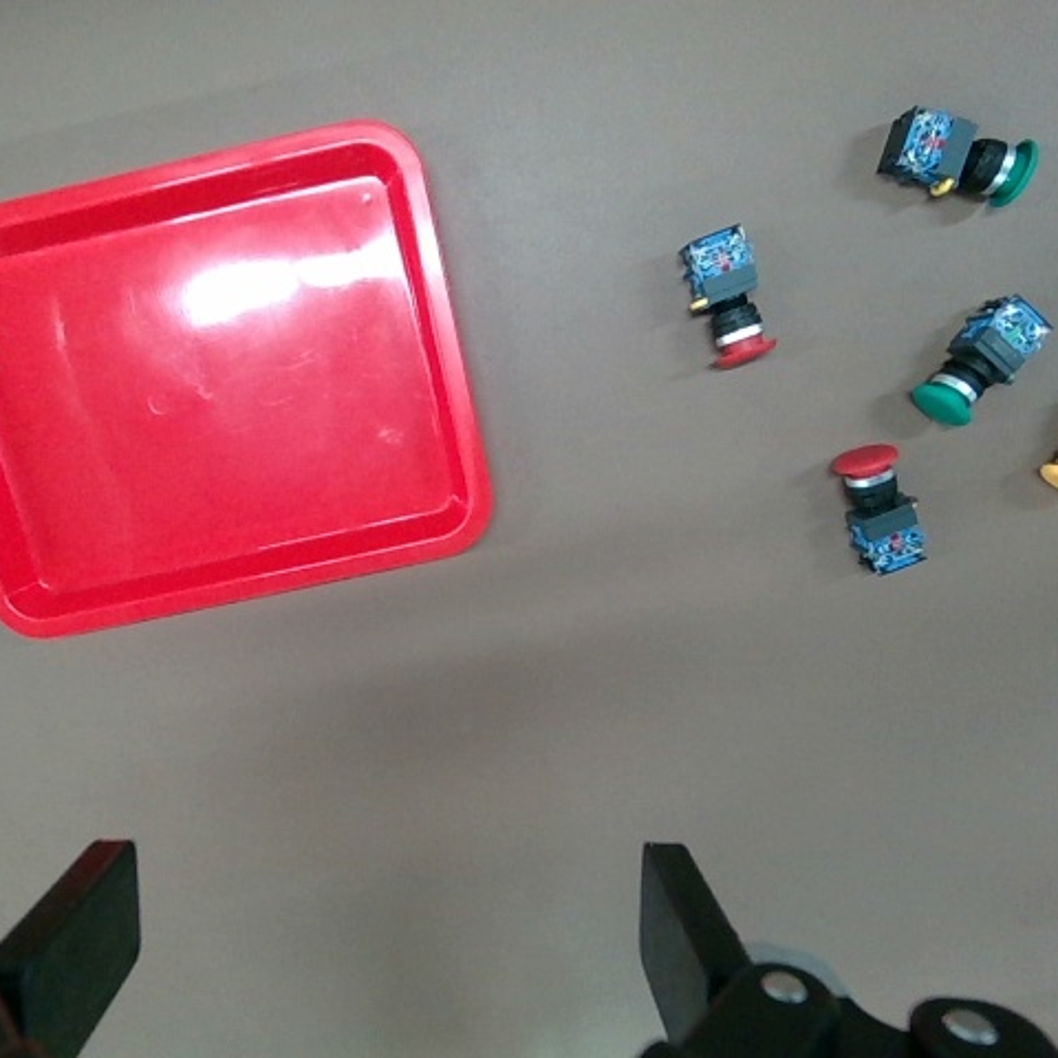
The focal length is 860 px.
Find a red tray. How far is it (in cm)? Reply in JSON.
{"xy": [186, 364], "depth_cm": 54.7}
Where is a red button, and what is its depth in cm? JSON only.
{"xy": [867, 461], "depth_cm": 54.0}
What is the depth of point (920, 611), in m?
0.58
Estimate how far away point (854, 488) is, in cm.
54.3
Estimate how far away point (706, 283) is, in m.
0.51
